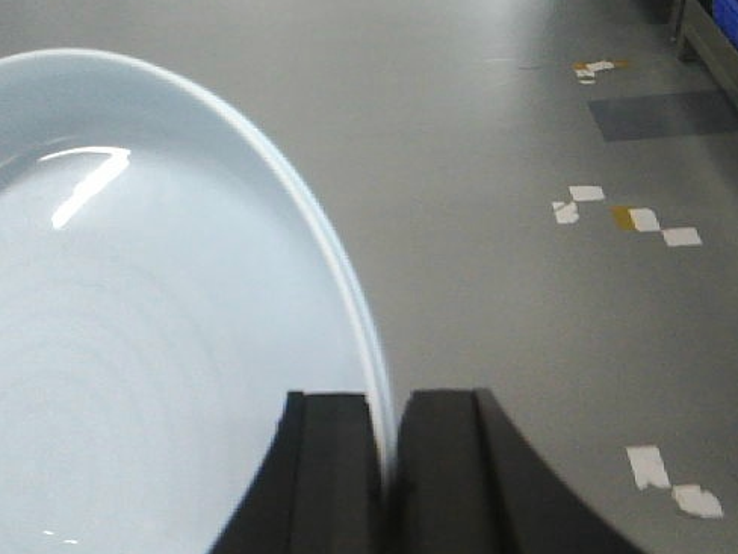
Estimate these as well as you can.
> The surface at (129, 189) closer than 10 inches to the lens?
yep
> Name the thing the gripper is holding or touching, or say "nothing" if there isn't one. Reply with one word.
plate
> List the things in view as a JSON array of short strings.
["pale plate", "dark gripper fingers", "grey floor", "white and tan tape pieces", "dark rectangular patch", "metal frame", "blue object"]
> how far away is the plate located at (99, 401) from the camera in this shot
7.0 inches
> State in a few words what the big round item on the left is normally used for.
serving or holding food
